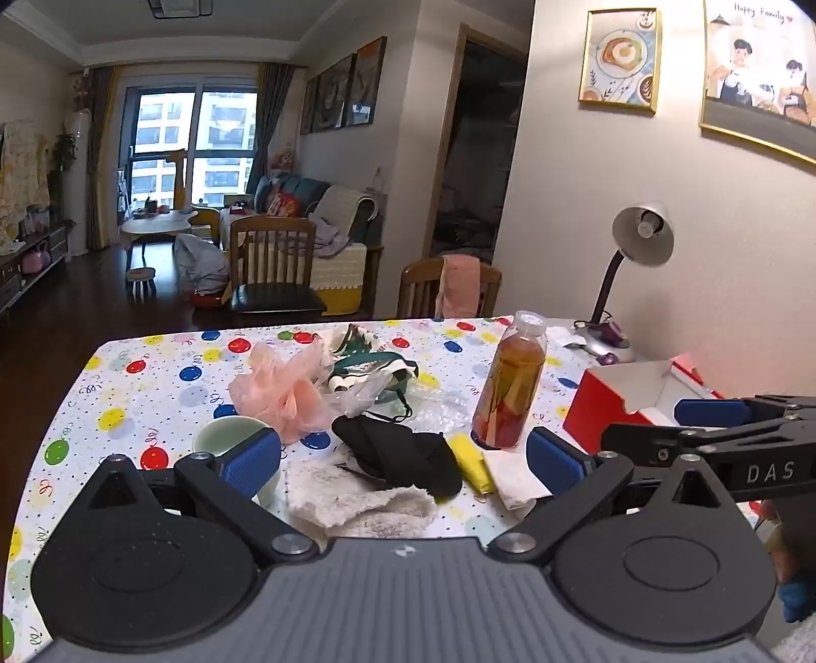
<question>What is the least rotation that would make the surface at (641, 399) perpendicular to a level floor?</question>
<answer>about 4 degrees</answer>
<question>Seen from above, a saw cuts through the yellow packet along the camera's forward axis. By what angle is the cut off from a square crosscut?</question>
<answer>about 66 degrees</answer>
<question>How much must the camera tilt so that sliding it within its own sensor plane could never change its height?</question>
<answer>about 66 degrees</answer>
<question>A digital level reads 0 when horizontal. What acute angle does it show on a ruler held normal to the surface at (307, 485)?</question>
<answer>about 78 degrees</answer>
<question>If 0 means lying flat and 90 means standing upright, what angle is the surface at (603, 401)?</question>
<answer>about 88 degrees</answer>
